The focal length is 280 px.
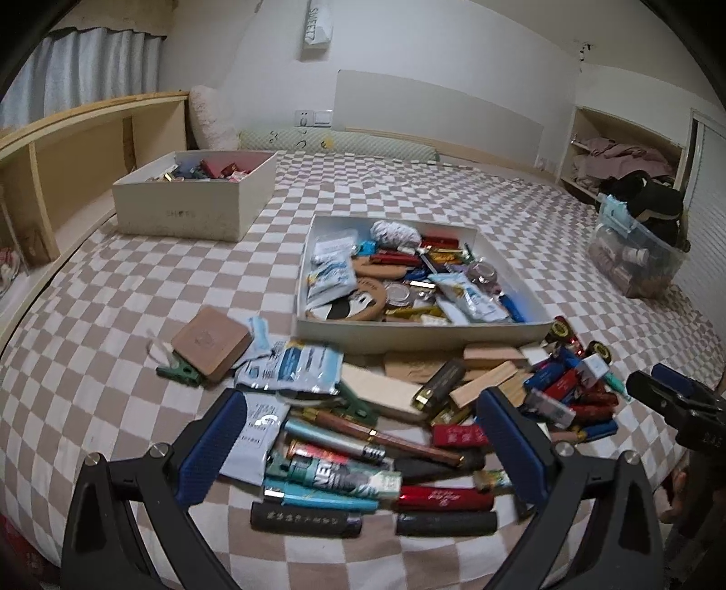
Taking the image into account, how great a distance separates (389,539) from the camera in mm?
150

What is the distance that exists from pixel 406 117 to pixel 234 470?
141.6 cm

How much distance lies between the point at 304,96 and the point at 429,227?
1.01 metres

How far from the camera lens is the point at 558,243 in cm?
64.1

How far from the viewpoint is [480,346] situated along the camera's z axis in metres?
0.29

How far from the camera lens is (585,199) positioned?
114.5cm

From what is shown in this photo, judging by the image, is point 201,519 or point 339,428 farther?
point 339,428

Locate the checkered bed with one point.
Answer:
(114, 295)

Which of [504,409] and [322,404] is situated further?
[322,404]

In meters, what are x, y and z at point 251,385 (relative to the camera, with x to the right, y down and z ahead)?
(-0.095, 0.064, 0.223)

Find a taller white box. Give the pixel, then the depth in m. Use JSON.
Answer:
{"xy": [182, 211], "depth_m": 0.405}

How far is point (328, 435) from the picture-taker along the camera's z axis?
0.20 m

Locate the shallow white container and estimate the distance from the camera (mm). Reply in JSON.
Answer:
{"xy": [422, 334], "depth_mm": 276}

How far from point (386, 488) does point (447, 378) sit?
123mm

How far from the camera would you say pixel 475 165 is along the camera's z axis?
117.7 centimetres

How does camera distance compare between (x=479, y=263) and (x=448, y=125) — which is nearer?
(x=479, y=263)

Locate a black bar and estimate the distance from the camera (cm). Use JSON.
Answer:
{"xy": [306, 518], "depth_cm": 14.9}

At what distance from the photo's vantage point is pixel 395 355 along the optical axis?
0.29 metres

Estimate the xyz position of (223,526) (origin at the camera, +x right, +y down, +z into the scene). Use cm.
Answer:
(-9.7, 15.2, 13.6)

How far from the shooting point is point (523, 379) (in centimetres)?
26.5

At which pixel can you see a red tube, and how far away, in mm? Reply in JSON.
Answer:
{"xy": [445, 498], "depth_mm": 171}

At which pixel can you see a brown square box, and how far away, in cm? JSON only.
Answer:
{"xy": [211, 343], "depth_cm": 24.1}

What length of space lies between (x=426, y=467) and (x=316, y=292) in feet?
0.74
